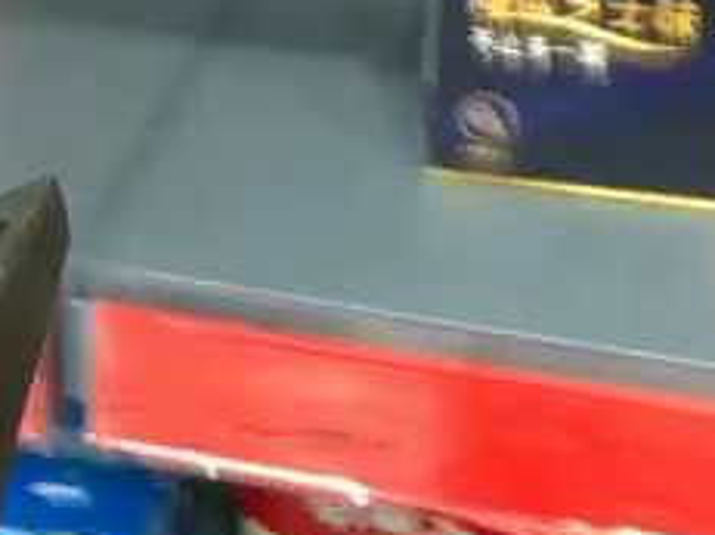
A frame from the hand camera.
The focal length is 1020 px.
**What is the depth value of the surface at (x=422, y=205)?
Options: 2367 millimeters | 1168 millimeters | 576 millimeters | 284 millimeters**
284 millimeters

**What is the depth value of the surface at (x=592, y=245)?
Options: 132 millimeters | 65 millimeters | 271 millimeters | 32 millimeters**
271 millimeters

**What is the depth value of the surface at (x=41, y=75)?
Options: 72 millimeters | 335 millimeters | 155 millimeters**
335 millimeters

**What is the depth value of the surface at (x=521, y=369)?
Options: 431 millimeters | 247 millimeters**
247 millimeters

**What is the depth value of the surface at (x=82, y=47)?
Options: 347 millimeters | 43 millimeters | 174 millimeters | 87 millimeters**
347 millimeters

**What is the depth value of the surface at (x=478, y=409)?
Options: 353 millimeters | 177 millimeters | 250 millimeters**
250 millimeters

